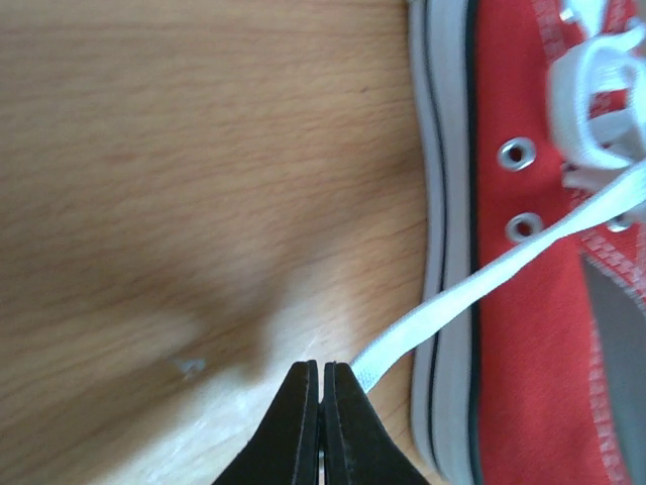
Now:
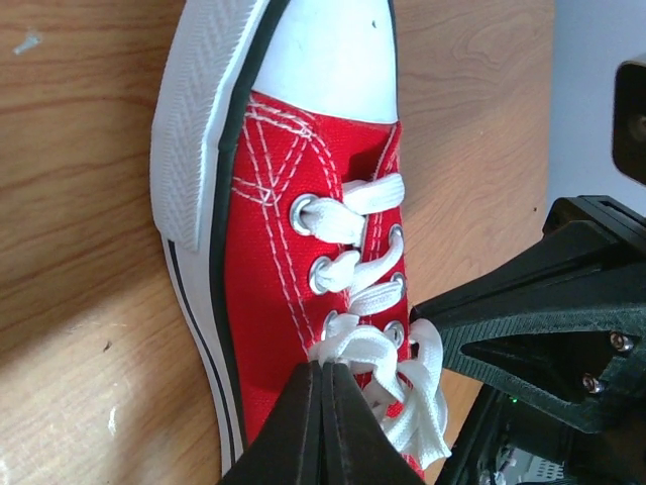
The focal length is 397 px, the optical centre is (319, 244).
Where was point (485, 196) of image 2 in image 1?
out of view
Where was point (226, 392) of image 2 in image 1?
[455, 146]
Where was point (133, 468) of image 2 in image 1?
[364, 212]
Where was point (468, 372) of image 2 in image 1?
out of view
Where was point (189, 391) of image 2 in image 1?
[410, 172]
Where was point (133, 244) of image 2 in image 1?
[389, 17]
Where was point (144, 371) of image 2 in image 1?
[383, 129]
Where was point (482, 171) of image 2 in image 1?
out of view
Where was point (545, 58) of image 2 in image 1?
out of view
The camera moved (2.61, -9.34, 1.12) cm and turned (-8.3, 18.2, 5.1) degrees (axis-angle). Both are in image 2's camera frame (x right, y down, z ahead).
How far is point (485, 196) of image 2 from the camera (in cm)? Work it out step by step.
Same point in image 1: out of view, so can't triangulate
Estimated depth: about 34.2 cm
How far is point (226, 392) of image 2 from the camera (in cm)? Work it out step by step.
Same point in image 1: (455, 146)
Lens distortion: small
With the camera's turn undone = (455, 146) rotated by (8.3, -18.2, -5.1) degrees = (315, 83)
Shift in y = 83 - 392 = -309 px
Pixels from centre = 83 - 244 = -161 px
Depth = (focal length * move down - pixels from centre * move ahead) / shift = (397 * (-9.34) - (-161) * 1.12) / (-309) = (-3707.98 - (-180.32)) / (-309) = -3527.66 / (-309) = 11.4 cm
